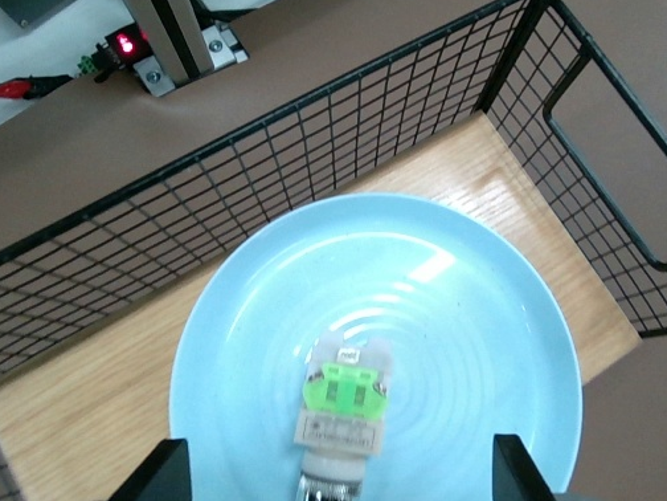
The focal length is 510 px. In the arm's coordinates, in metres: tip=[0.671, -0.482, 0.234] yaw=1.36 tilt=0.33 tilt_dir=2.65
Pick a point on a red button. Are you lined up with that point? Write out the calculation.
Red button: at (338, 423)
Going straight down, the gripper lands at: (342, 431)
Offset right in the image ≈ -0.002 m
Offset up in the image ≈ 0.003 m
Image right, in the arm's axes = (cos(yaw), sin(yaw)) = (cos(1.36), sin(1.36)) = (0.209, 0.978)
Image up, in the arm's axes = (-sin(yaw), cos(yaw)) = (-0.978, 0.209)
Move = offset right × image right + offset up × image up = -0.002 × (0.209, 0.978) + 0.003 × (-0.978, 0.209) = (-0.003, -0.001) m
Goal = tip + move = (0.671, -0.482) + (-0.003, -0.001) = (0.668, -0.483) m
Distance to move = √((-0.003)² + (-0.001)²) = 0.003 m
Lined up (within 0.02 m)? 0.003 < 0.02, so yes
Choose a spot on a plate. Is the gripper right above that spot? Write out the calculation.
Plate: at (479, 314)
Going straight down, the gripper lands at: (342, 431)
Offset right in the image ≈ 0.070 m
Offset up in the image ≈ 0.050 m
Image right, in the arm's axes = (cos(yaw), sin(yaw)) = (cos(1.36), sin(1.36)) = (0.209, 0.978)
Image up, in the arm's axes = (-sin(yaw), cos(yaw)) = (-0.978, 0.209)
Move = offset right × image right + offset up × image up = 0.070 × (0.209, 0.978) + 0.050 × (-0.978, 0.209) = (-0.034, 0.079) m
Goal = tip + move = (0.671, -0.482) + (-0.034, 0.079) = (0.637, -0.403) m
Distance to move = √((-0.034)² + 0.079²) = 0.086 m
Lined up (within 0.02 m)? 0.086 ≥ 0.02, so no
